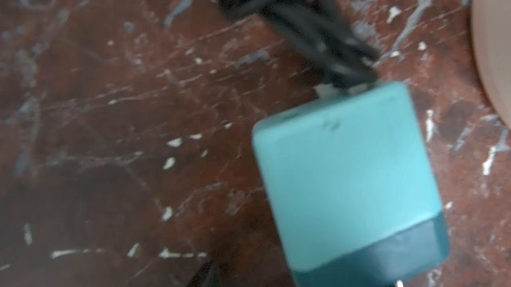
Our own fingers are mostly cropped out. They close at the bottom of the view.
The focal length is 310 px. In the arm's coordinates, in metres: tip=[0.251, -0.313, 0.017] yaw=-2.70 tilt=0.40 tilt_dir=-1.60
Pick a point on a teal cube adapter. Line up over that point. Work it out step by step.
Teal cube adapter: pixel (343, 163)
Spot straight below the gripper: (287, 267)
Offset right in the image ≈ 0.008 m
Offset up in the image ≈ 0.040 m
Image right, in the arm's axes = (cos(yaw), sin(yaw)) = (cos(-2.70), sin(-2.70)) = (-0.904, -0.427)
Image up, in the arm's axes = (-sin(yaw), cos(yaw)) = (0.427, -0.904)
Move = offset right × image right + offset up × image up = 0.008 × (-0.904, -0.427) + 0.040 × (0.427, -0.904) = (0.010, -0.040) m
New position = tip + move = (0.251, -0.313) + (0.010, -0.040) = (0.261, -0.353) m
Distance to move = √(0.010² + (-0.040)²) = 0.041 m
Lined up before moving (within 0.02 m)? 0.041 ≥ 0.02, so no
